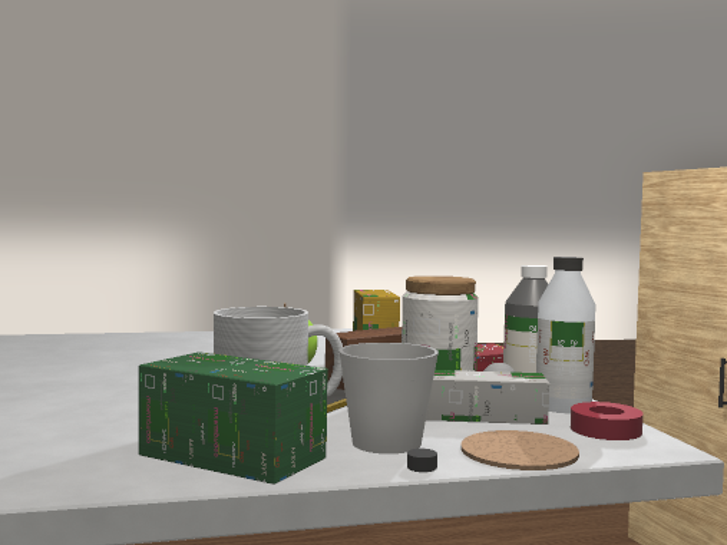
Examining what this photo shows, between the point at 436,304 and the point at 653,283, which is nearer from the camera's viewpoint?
the point at 436,304

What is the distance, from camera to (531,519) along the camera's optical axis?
232.8 cm

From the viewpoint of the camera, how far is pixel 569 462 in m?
0.602

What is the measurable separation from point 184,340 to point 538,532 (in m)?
1.478

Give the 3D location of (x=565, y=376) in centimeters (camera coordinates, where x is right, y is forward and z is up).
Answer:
(20.4, 76.1, -10.5)

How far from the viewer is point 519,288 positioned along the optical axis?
0.870 metres

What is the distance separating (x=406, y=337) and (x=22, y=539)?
0.428 metres

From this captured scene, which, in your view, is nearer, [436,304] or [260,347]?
[260,347]

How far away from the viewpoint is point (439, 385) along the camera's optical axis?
727 mm

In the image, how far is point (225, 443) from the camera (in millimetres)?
574

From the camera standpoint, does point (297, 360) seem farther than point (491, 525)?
No

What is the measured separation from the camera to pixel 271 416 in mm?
552

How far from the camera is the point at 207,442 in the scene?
583 millimetres

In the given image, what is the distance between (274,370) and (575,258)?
1.126ft

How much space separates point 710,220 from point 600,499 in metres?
1.509

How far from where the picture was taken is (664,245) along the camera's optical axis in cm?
204.7

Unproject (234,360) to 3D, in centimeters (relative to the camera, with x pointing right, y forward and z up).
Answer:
(-10.7, 63.5, -7.3)
